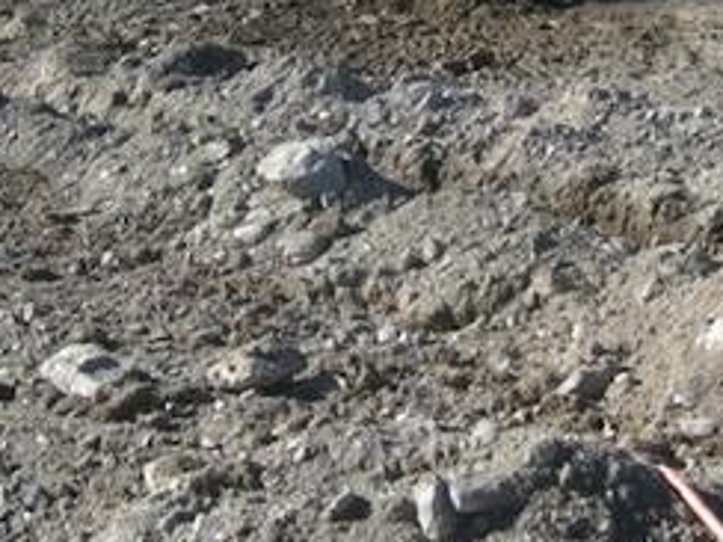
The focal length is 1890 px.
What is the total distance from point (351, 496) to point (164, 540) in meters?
0.82

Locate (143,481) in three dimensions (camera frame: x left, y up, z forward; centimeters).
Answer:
(105, -101, 914)

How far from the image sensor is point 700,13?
26047 millimetres

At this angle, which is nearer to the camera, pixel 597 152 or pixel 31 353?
pixel 31 353

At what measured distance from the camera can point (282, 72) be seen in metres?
16.7

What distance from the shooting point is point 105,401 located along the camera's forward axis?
10.2m

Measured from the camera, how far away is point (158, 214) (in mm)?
14582

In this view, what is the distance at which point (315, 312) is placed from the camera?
12.0 m

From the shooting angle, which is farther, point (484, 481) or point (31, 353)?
point (31, 353)

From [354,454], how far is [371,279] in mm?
3613

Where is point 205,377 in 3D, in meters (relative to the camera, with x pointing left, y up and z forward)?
(0.87, -0.59, 10.57)

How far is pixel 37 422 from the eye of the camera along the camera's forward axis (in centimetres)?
1009

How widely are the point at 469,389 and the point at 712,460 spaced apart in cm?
169

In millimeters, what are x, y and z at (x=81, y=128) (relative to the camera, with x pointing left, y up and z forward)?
(2552, 1295, 17123)

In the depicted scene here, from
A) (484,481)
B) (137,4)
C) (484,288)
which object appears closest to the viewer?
(484,481)

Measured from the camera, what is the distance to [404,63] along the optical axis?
22.7m

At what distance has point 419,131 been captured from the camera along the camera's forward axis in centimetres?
1467

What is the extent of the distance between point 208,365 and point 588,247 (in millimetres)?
2594

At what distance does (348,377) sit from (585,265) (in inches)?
71.7

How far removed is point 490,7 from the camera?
25.8 metres

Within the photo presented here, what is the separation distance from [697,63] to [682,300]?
1184 centimetres

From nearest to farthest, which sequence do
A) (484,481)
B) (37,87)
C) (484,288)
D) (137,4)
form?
(484,481) < (484,288) < (37,87) < (137,4)

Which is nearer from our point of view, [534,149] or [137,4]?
[534,149]
